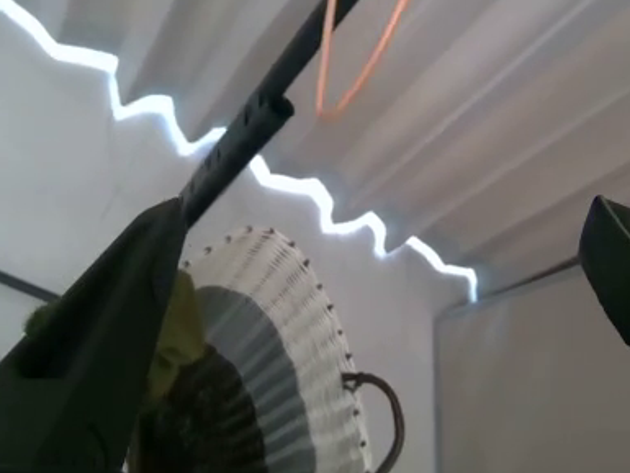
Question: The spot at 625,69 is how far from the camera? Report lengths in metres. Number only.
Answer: 0.974

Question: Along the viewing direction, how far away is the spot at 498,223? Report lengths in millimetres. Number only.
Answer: 1391

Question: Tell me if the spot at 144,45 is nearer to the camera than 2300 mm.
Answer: Yes

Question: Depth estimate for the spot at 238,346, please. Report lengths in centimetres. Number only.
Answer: 90.8

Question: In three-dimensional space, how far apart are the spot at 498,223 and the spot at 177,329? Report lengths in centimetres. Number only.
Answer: 107.2

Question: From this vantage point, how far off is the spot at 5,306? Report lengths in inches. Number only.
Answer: 36.7

